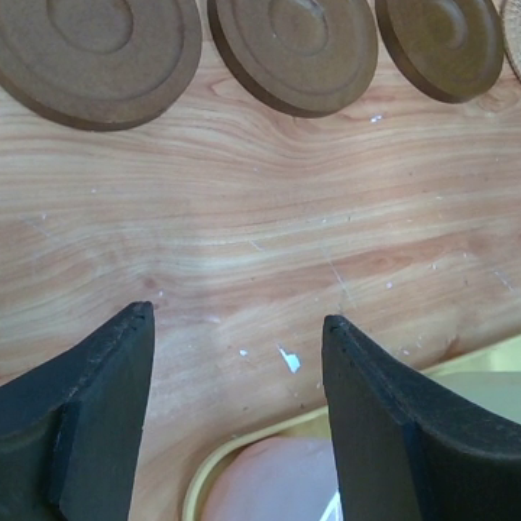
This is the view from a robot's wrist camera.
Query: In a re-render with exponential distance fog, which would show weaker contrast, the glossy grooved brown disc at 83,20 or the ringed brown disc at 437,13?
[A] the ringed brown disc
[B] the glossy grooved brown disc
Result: A
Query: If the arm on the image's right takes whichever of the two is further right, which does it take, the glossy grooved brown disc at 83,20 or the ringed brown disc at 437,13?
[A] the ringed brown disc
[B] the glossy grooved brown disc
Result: A
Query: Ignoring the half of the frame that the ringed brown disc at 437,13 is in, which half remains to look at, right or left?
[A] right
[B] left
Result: B
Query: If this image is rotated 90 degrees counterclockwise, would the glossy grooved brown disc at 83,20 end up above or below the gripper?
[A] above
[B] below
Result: B
